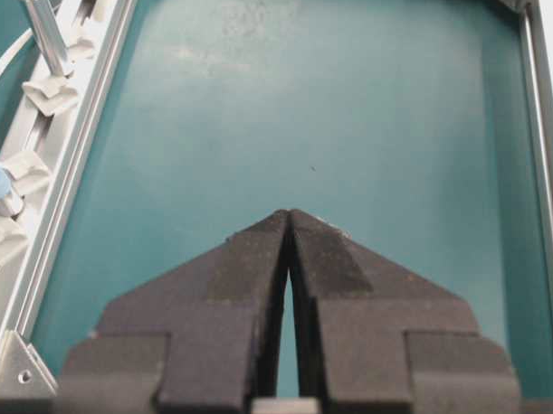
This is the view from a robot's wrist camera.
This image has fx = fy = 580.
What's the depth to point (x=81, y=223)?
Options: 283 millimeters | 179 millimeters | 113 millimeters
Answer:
283 millimeters
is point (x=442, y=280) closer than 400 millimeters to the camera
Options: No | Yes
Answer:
Yes
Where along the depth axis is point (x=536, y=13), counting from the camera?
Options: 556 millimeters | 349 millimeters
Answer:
349 millimeters
